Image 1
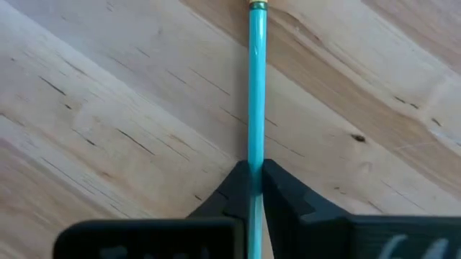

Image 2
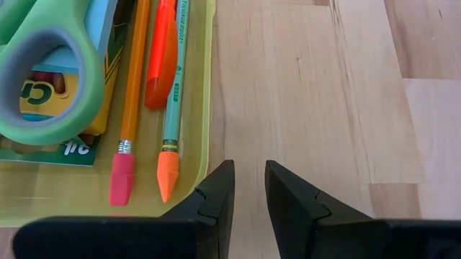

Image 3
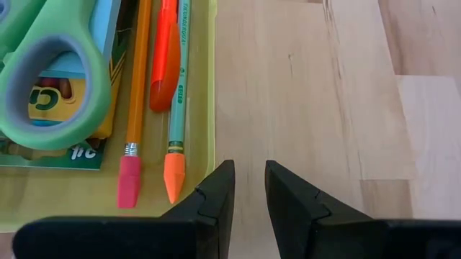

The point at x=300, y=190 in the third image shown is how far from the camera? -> 7.4 cm
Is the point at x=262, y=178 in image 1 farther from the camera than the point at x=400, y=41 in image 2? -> no
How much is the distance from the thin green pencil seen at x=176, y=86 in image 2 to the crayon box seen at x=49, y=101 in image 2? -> 5.6 cm
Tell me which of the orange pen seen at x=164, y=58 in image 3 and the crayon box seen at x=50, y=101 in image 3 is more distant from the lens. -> the orange pen
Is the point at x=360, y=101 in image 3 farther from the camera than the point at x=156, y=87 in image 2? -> yes
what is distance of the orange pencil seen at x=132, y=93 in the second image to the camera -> 12.2 cm
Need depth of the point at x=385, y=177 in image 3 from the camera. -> 13.8 cm
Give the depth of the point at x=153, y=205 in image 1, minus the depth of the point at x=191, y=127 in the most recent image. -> -2.1 cm
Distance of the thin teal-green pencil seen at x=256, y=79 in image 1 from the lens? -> 9.3 cm
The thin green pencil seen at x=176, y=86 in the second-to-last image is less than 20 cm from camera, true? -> yes
